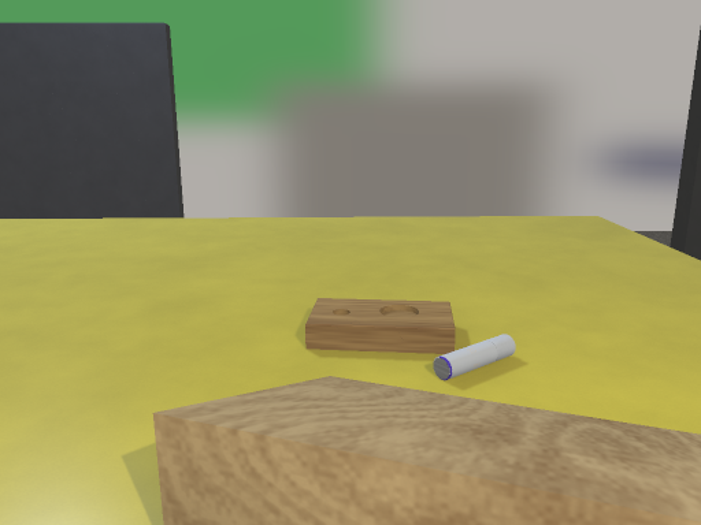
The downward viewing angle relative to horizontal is 15°.
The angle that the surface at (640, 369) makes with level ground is 0°.
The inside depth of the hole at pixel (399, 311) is 3 mm.
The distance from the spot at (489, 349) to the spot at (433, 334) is 28 mm.
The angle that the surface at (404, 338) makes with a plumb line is 0°.
